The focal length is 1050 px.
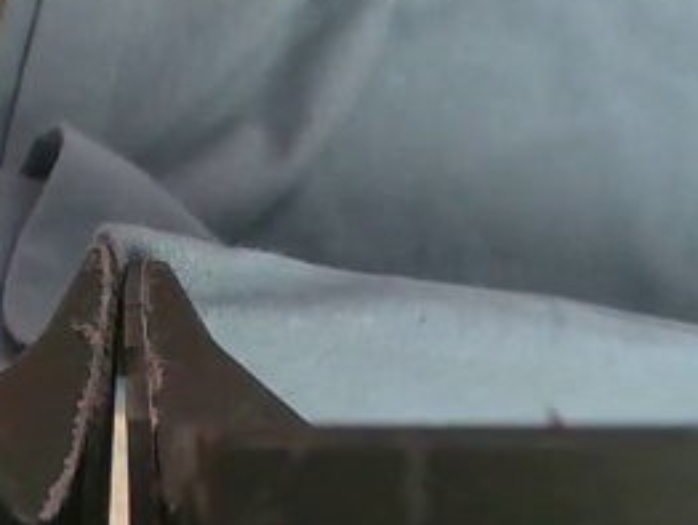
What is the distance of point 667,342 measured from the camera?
292mm

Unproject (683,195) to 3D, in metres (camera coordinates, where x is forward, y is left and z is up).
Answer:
(0.376, -0.110, 0.023)

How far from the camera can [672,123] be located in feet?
1.200

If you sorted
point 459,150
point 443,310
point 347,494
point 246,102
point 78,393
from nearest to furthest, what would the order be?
point 347,494
point 78,393
point 443,310
point 246,102
point 459,150

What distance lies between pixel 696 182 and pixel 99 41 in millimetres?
225

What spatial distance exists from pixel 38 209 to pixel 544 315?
0.398ft

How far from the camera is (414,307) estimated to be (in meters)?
0.235

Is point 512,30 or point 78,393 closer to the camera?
point 78,393

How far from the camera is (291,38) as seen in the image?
269 mm

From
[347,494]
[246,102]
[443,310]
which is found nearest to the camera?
[347,494]

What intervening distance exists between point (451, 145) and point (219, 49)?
0.270 feet

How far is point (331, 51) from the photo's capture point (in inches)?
10.91

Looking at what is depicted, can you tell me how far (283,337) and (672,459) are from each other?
0.601 feet

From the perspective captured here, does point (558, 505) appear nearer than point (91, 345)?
Yes

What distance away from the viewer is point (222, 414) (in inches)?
3.61

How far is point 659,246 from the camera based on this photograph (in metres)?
0.373

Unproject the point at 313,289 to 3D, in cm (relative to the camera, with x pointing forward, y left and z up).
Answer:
(21.9, 0.8, -0.5)

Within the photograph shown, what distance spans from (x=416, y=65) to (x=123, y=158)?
0.098 m

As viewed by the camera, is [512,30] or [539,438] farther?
[512,30]

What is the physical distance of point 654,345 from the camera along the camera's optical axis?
288 millimetres

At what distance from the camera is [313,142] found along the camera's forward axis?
278mm

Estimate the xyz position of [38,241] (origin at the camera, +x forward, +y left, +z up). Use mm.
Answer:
(225, 68, 4)

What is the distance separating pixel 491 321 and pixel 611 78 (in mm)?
127
